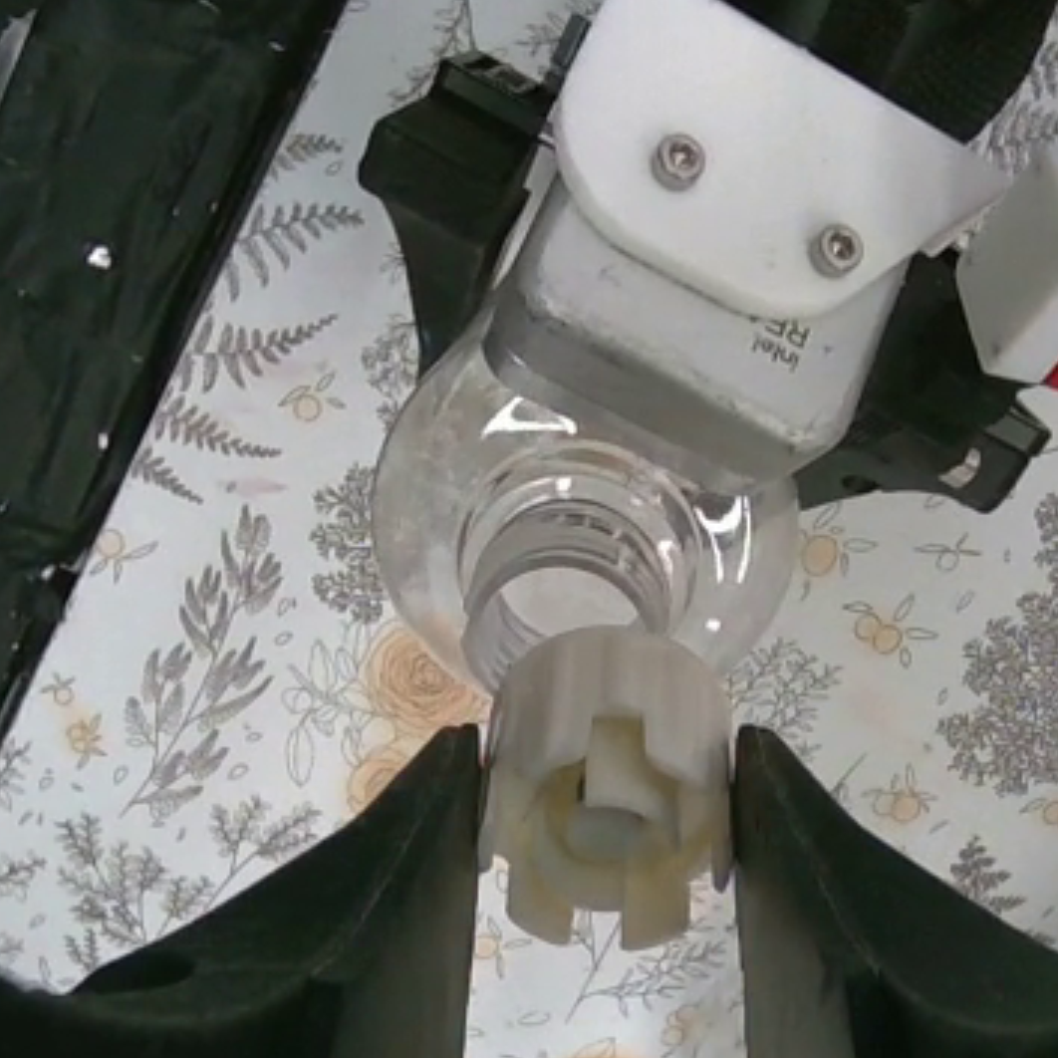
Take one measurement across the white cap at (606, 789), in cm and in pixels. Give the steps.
Real span ~ 3.5 cm
Endpoints: (606, 629), (606, 910)
Span in pixels = 910 - 629 = 281 px
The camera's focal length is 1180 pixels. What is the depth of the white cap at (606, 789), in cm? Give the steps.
Distance = focal length * real span / span in pixels = 1180 * 3.5 / 281 = 14.7 cm
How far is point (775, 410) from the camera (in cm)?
13.2
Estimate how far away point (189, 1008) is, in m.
0.062
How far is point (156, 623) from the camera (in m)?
0.360
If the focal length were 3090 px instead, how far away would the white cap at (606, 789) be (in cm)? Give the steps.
Distance = focal length * real span / span in pixels = 3090 * 3.5 / 281 = 38.5 cm
